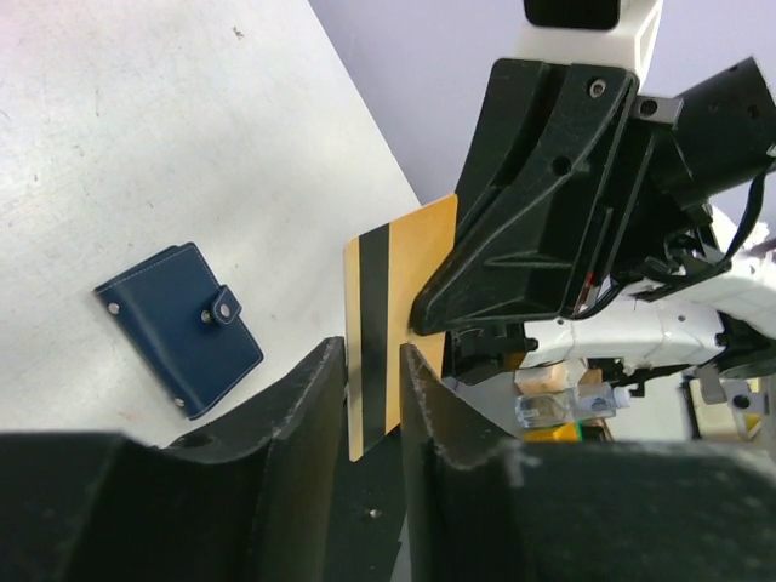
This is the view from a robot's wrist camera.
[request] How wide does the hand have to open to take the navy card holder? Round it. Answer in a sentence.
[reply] From the image, the width of the navy card holder is estimated at 0.10 m.
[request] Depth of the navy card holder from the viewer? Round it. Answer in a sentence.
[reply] From the lens, the navy card holder is about 0.32 m away.
